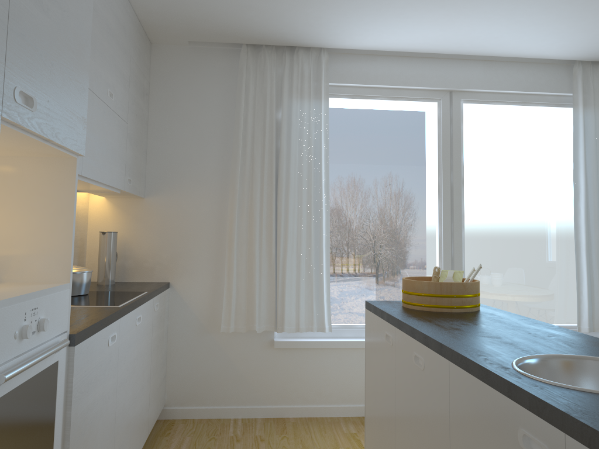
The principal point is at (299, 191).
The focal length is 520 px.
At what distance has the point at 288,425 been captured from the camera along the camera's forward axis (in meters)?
3.54

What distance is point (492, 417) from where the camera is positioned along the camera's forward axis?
132 cm

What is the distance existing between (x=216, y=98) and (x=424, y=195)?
1763 mm

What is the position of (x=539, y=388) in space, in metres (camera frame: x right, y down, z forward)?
(0.55, 0.45, 1.18)

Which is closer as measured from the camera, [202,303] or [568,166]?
[202,303]

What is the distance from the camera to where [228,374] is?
12.1 feet

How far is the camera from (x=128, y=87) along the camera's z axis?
10.5 ft

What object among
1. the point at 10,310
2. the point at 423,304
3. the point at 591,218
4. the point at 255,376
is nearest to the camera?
the point at 10,310

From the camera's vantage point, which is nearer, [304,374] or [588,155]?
[304,374]

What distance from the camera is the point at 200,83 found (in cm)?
386

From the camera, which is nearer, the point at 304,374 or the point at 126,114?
the point at 126,114

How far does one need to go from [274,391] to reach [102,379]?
189 cm

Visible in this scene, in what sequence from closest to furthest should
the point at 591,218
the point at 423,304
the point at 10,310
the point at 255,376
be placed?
the point at 10,310
the point at 423,304
the point at 255,376
the point at 591,218

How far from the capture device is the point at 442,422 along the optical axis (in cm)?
165

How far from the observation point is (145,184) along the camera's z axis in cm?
376

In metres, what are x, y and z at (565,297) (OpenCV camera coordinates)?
(2.09, 0.83, 4.07)

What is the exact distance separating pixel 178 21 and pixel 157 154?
0.95 metres

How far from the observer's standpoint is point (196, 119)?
151 inches

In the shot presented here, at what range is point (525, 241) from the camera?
4.08 m

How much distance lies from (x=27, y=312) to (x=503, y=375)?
49.5 inches

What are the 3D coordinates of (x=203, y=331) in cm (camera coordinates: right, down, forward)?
(-69, 100, 371)

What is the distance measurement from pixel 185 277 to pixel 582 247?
300cm

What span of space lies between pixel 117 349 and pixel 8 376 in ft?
3.58
